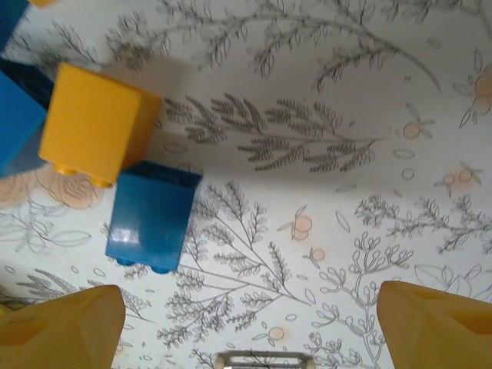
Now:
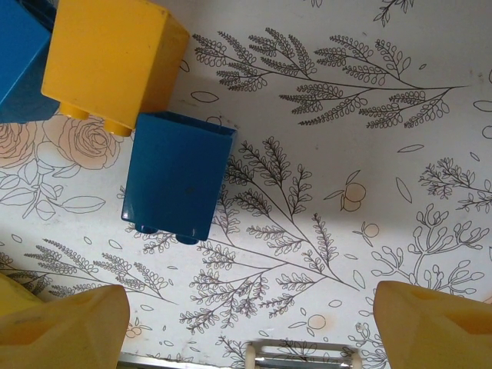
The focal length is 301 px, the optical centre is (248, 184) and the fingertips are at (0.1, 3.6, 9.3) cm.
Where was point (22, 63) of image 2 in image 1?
[21, 133]
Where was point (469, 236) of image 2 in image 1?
[398, 257]
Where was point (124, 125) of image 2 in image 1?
[107, 181]
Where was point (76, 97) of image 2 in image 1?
[67, 159]
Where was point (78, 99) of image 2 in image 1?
[68, 161]
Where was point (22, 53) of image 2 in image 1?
[22, 126]
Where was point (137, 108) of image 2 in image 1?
[118, 167]
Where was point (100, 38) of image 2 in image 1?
[87, 115]
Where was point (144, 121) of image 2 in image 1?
[124, 177]
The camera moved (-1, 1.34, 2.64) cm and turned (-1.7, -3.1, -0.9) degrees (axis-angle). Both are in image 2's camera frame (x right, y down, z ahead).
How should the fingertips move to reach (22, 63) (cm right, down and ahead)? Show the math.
In image 1: (21, 133)
Lens distortion: small
With the camera's turn undone = (21, 133) rotated by (1.7, 3.1, 0.9) degrees = (45, 123)
Parallax in y = 123 − 63 = 60 px
Pixels from centre = 123 − 184 = -61 px
Depth = (focal length × move down − pixels from centre × move ahead) / parallax = (301 × 1.34 − (-61) × 2.64) / 60 = (403.34 − (-161.04)) / 60 = 564.38 / 60 = 9.4 cm
Right of the camera = (x − centre x) × depth / focal length = (22 − 248) × 9.4 / 301 = -7.1 cm
Down from the camera = (y − centre y) × depth / focal length = (63 − 184) × 9.4 / 301 = -3.8 cm
From the fingertips = (right, down, depth) − fingertips = (-7.1, -3.8, 9.4) − (0.1, 3.6, 9.3) = (-7.2, -7.4, 0.1) cm
Between the fingers? no
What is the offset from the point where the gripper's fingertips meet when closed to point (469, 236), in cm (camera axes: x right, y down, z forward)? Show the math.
In image 1: (398, 257)
Lens distortion: small
With the camera's turn undone = (398, 257) rotated by (1.7, 3.1, 0.9) degrees = (417, 252)
Parallax in x = 417 − 469 = -52 px
Pixels from centre = 417 − 248 = 169 px
Depth = (focal length × move right − pixels from centre × move ahead) / parallax = (301 × (-1) − 169 × 2.64) / (-52) = (-301 − 446.16) / (-52) = -747.16 / (-52) = 14.4 cm
Right of the camera = (x − centre x) × depth / focal length = (469 − 248) × 14.4 / 301 = 10.6 cm
Down from the camera = (y − centre y) × depth / focal length = (236 − 184) × 14.4 / 301 = 2.5 cm
From the fingertips = (right, down, depth) − fingertips = (10.6, 2.5, 14.4) − (0.1, 3.6, 9.3) = (10.5, -1.1, 5.1) cm
Between the fingers? no
